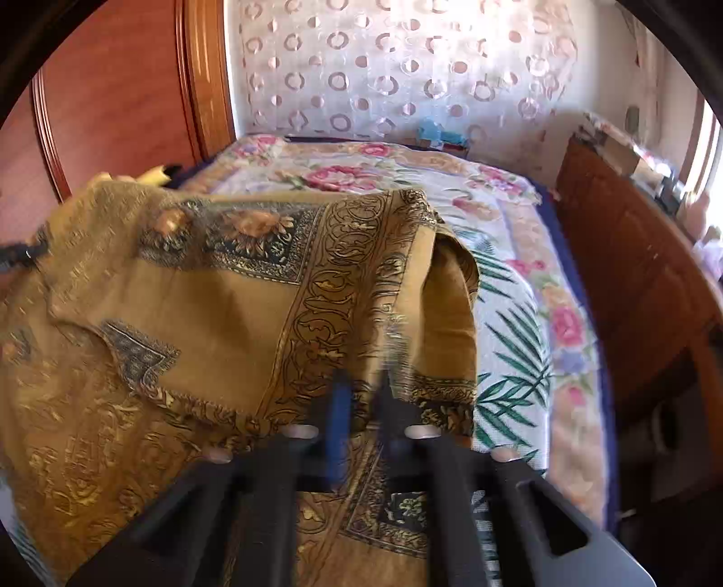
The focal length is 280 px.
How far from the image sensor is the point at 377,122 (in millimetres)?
1643

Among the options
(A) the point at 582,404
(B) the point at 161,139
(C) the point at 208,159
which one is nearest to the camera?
(A) the point at 582,404

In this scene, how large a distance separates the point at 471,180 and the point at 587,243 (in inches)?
29.62

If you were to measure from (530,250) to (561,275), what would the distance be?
141 mm

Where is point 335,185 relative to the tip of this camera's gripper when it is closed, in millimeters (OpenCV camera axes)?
(-95, -528, 910)

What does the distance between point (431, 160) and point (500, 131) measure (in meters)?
0.745

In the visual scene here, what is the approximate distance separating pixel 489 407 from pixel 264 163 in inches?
52.41

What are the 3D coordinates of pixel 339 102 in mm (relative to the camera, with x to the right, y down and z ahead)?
(-137, -1446, 1578)

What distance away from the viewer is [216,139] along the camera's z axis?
1.089 metres

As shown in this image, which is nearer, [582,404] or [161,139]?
[582,404]

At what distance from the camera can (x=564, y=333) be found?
0.610 metres

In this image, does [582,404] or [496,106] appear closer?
[582,404]

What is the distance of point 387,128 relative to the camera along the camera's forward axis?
1659mm

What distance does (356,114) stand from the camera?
5.352 feet

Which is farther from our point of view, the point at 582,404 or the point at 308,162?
the point at 308,162

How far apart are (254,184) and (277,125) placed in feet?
4.008

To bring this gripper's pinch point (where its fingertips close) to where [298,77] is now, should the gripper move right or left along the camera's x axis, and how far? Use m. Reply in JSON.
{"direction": "left", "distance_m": 0.429}

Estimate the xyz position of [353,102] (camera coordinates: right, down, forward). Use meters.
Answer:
(-0.042, -1.424, 1.562)

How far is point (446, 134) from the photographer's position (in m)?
1.568

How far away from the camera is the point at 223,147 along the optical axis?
3.798ft

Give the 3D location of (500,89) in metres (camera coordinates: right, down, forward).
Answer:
(0.892, -1.388, 1.198)

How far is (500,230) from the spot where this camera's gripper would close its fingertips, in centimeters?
96.9

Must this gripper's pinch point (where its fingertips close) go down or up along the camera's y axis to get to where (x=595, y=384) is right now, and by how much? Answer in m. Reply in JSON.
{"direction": "down", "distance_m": 0.147}

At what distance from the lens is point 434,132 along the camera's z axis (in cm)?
157.0

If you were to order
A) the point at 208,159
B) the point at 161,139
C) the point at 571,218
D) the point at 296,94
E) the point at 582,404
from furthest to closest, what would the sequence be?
1. the point at 296,94
2. the point at 571,218
3. the point at 208,159
4. the point at 161,139
5. the point at 582,404

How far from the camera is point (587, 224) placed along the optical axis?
112.3 centimetres

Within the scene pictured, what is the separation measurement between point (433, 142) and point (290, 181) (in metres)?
1.087
